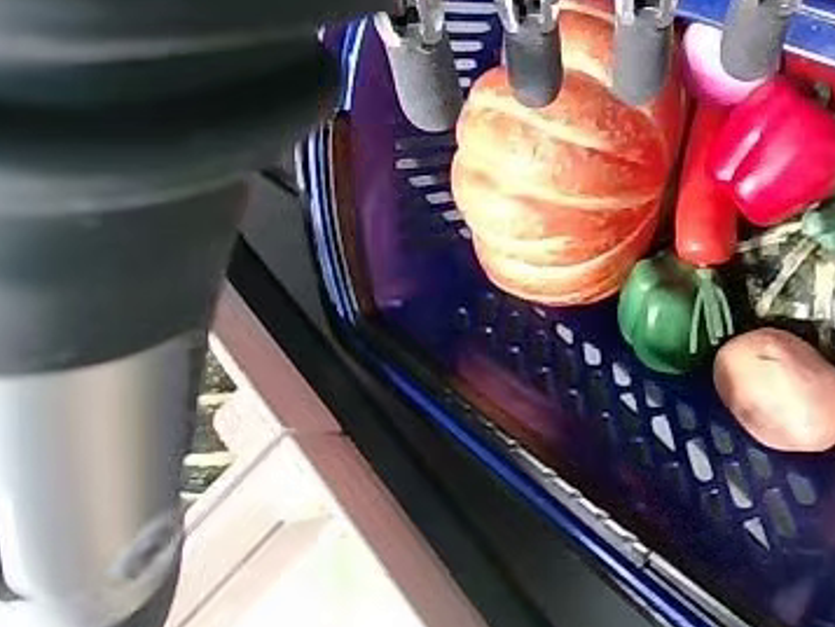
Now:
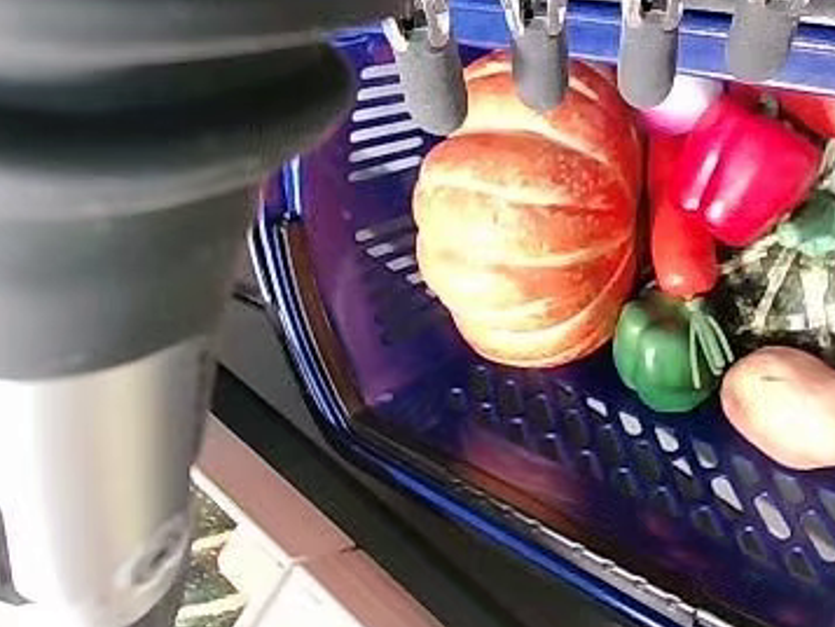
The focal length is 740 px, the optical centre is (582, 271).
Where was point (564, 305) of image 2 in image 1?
[582, 247]
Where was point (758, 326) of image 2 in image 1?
[764, 307]
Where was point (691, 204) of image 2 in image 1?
[724, 175]
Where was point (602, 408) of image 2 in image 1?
[596, 355]
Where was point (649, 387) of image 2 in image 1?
[645, 343]
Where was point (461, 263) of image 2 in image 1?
[493, 187]
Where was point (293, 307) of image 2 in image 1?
[325, 200]
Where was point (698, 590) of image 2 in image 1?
[654, 537]
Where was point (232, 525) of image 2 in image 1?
[233, 387]
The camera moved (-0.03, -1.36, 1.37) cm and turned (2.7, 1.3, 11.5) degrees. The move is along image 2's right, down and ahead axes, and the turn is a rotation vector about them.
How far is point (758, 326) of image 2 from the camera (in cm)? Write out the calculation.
In image 1: (764, 307)
Lens distortion: small
Corrected for the turn = (764, 307) rotated by (-2.7, -1.3, -11.5) degrees = (754, 306)
Disparity in y = 306 - 326 = -20 px
Pixels from centre = 306 - 271 = 35 px
Depth = (focal length * move down - pixels from centre * move ahead) / disparity = (740 * (-1.36) - 35 * 1.37) / (-20) = (-1006.4 - 47.95) / (-20) = -1054.35 / (-20) = 52.7 cm
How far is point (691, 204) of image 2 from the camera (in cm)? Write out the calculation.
In image 1: (724, 175)
Lens distortion: small
Corrected for the turn = (724, 175) rotated by (-2.7, -1.3, -11.5) degrees = (688, 186)
Disparity in y = 186 - 204 = -18 px
Pixels from centre = 186 - 271 = -85 px
Depth = (focal length * move down - pixels from centre * move ahead) / disparity = (740 * (-1.36) - (-85) * 1.37) / (-18) = (-1006.4 - (-116.45)) / (-18) = -889.95 / (-18) = 49.4 cm
